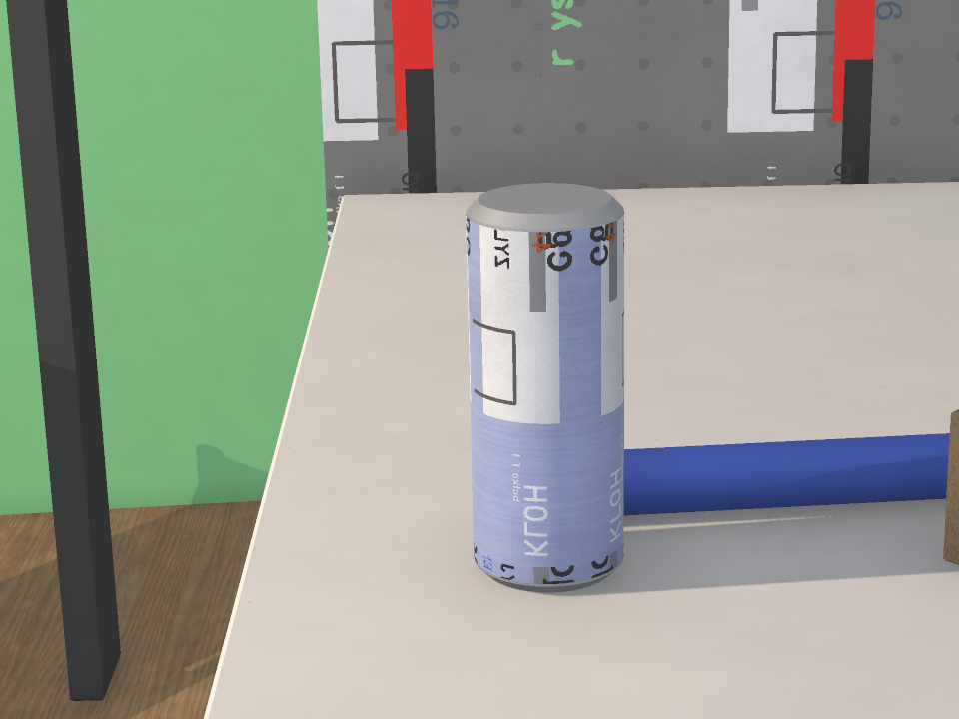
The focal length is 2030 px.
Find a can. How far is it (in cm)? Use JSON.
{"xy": [546, 384], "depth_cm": 67.3}
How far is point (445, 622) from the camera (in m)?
0.68
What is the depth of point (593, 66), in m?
1.26
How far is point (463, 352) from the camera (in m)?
0.96
